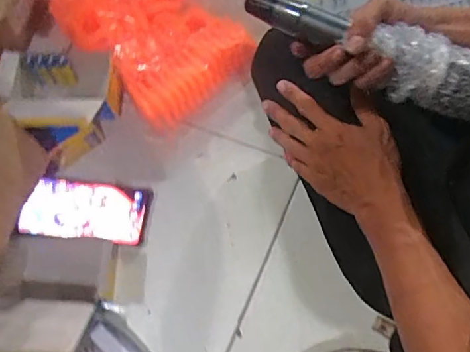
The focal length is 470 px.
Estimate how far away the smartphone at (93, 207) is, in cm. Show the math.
Opposite edges: (24, 204), (148, 217)
Real size across the view ≈ 16.0 cm
Size in pixels = √((148 − 24)² + (217 − 204)²) = 125 px
Distance from the camera = focal length × real size / size in pixels = 470 × 16.0 / 125 = 60.2 cm
